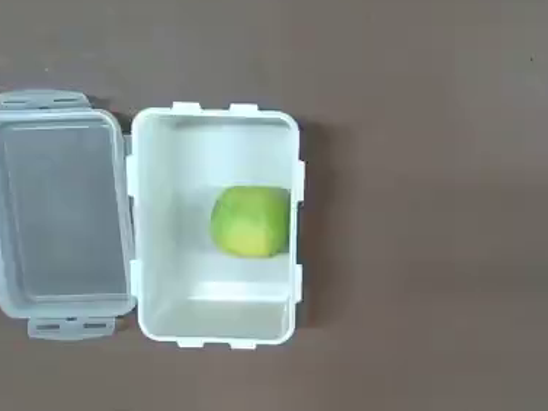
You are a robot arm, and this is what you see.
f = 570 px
Input: Does the green apple surpass 2 inches in width? Write 1 for yes and 0 for no.
Output: 1
Input: Let me know the depth of the green apple. Tell me briefly.
Output: Approximately 21.0 inches.
Input: How far is it from the white plastic box at [50, 177] over to the green apple at [249, 221]? Tell me briefly.
Output: Close to 9.7 inches.
